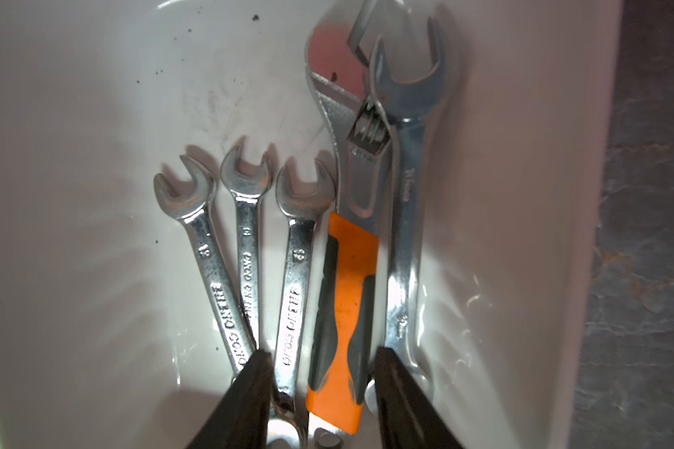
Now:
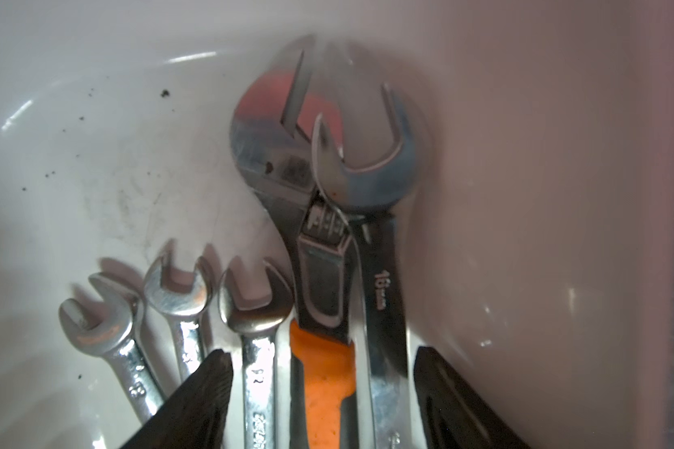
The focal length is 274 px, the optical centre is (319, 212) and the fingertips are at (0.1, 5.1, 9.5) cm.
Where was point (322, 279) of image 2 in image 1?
[360, 177]
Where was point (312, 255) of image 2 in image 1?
[355, 156]
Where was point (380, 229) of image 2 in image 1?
[414, 134]
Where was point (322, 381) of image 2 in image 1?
[351, 259]
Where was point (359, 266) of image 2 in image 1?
[392, 165]
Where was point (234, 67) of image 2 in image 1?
[310, 1]
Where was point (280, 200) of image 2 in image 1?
[338, 105]
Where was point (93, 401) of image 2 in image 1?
[166, 267]
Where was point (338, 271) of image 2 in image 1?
[374, 172]
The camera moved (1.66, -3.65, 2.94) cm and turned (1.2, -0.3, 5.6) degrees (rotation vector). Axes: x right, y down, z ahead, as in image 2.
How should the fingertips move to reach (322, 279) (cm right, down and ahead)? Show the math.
In image 1: (360, 177)
Lens distortion: small
Without the rotation = (360, 177) rotated by (-1.2, 0.3, -5.6) degrees = (358, 179)
Disparity in y = 179 − 279 = -100 px
Pixels from centre = 179 − 212 = -33 px
Depth = (focal length × move down − pixels from centre × move ahead) / disparity = (274 × (-3.65) − (-33) × 2.94) / (-100) = (-1000.1 − (-97.02)) / (-100) = -903.08 / (-100) = 9.0 cm
Right of the camera = (x − centre x) × depth / focal length = (322 − 319) × 9.0 / 274 = 0.1 cm
Down from the camera = (y − centre y) × depth / focal length = (279 − 212) × 9.0 / 274 = 2.2 cm
Offset = (right, down, depth) − fingertips = (0.1, 2.2, 9.0) − (0.1, 5.1, 9.5) = (0.0, -2.9, -0.5) cm
Is that point where the fingertips would close? no
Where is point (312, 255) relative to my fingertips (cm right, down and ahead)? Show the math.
In image 1: (355, 156)
Lens distortion: small
Without the rotation = (355, 156) rotated by (-1.2, 0.3, -5.6) degrees = (351, 159)
Disparity in y = 159 − 255 = -96 px
Pixels from centre = 159 − 212 = -53 px
Depth = (focal length × move down − pixels from centre × move ahead) / disparity = (274 × (-3.65) − (-53) × 2.94) / (-96) = (-1000.1 − (-155.82)) / (-96) = -844.28 / (-96) = 8.8 cm
Right of the camera = (x − centre x) × depth / focal length = (312 − 319) × 8.8 / 274 = -0.2 cm
Down from the camera = (y − centre y) × depth / focal length = (255 − 212) × 8.8 / 274 = 1.4 cm
Offset = (right, down, depth) − fingertips = (-0.2, 1.4, 8.8) − (0.1, 5.1, 9.5) = (-0.3, -3.7, -0.7) cm
Is that point where the fingertips would close? no
